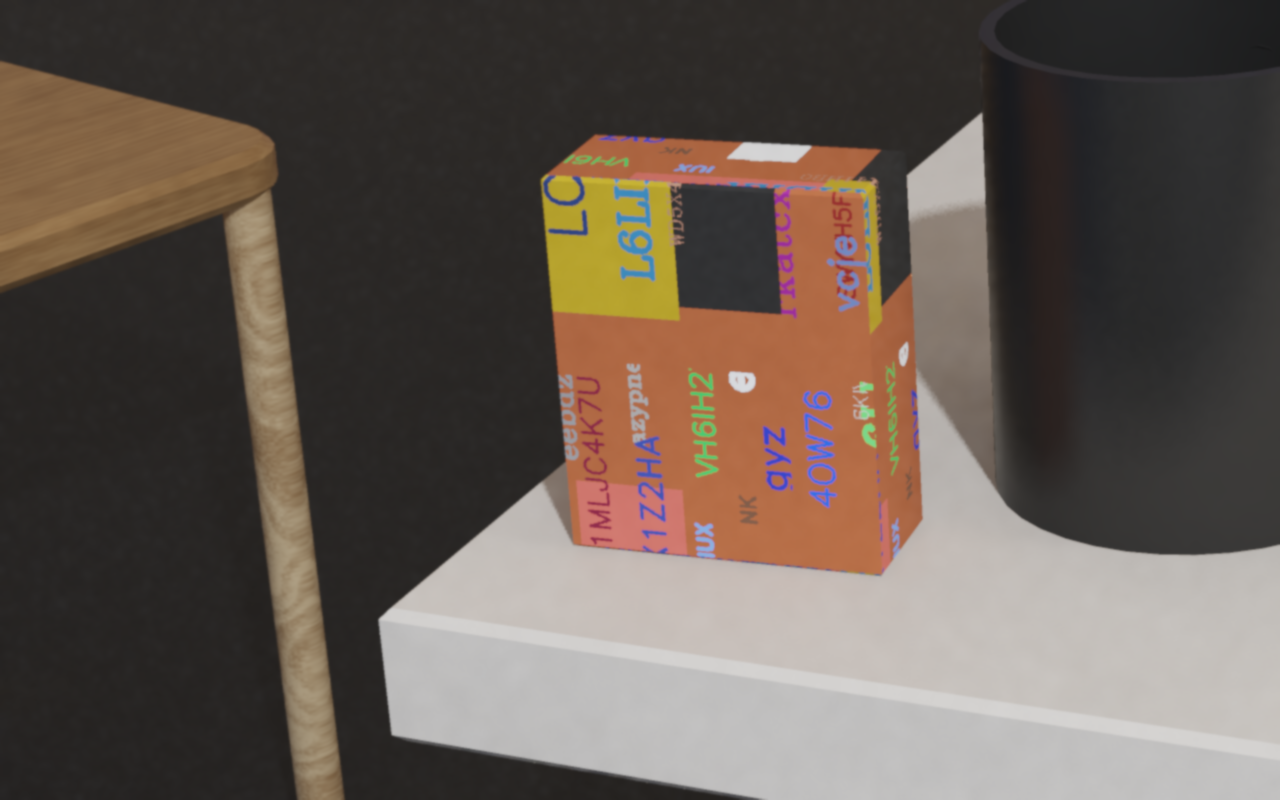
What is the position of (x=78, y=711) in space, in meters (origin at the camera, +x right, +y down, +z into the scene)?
(-0.376, 0.209, 2.257)

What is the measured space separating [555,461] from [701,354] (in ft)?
6.326

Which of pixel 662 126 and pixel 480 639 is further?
pixel 662 126

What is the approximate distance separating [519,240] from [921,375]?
231.6cm

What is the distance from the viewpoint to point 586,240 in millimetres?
665

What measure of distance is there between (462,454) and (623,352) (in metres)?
1.951

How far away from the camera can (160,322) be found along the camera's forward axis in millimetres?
2942

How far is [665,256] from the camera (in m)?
0.660

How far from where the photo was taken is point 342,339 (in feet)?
9.417

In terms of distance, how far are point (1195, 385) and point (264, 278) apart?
127.0 centimetres

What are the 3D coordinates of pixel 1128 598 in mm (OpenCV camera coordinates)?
(95, 39, 653)

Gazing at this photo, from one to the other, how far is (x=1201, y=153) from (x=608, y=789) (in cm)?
149.9

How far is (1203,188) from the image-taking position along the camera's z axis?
0.640 meters

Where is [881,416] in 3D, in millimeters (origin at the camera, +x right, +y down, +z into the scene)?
(47, 3, 661)

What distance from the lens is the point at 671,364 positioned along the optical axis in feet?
2.195

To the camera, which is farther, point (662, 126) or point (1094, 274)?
point (662, 126)

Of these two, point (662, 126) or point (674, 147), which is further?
point (662, 126)

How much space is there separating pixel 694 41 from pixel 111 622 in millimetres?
1429

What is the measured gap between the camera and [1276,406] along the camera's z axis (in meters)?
0.659

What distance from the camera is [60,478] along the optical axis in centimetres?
263.3

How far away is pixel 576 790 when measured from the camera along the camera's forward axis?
210.5 centimetres
